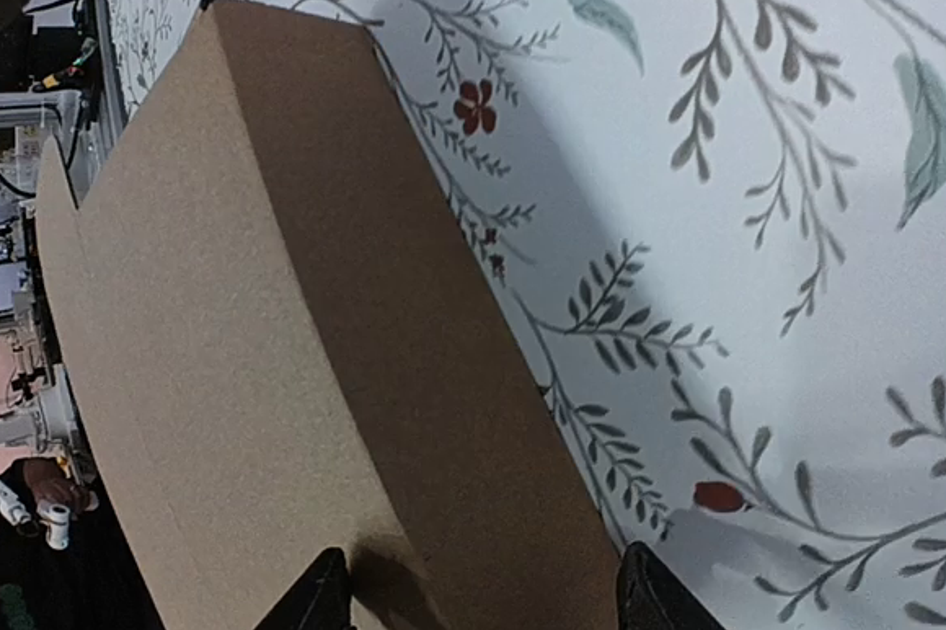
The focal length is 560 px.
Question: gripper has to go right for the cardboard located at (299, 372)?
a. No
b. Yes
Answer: a

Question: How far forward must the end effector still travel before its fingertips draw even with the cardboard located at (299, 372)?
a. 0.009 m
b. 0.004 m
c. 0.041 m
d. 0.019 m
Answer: d

